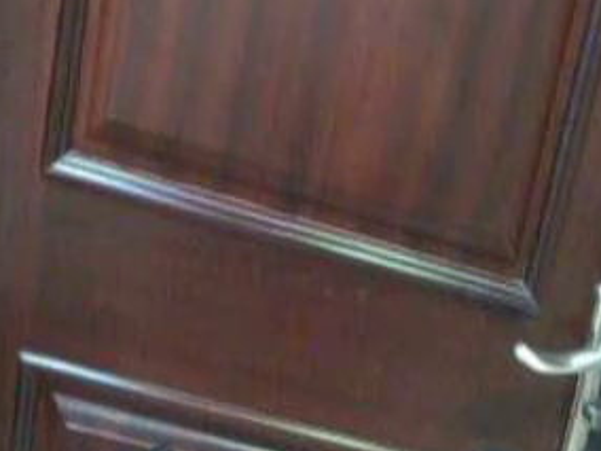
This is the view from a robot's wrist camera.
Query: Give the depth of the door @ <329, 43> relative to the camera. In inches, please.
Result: 24.5
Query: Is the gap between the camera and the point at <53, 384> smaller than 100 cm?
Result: Yes.
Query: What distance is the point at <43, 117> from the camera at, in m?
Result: 0.617
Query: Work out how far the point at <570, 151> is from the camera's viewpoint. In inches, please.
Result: 25.2
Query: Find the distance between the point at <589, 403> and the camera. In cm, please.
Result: 66.2
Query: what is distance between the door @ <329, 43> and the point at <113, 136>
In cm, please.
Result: 20.5
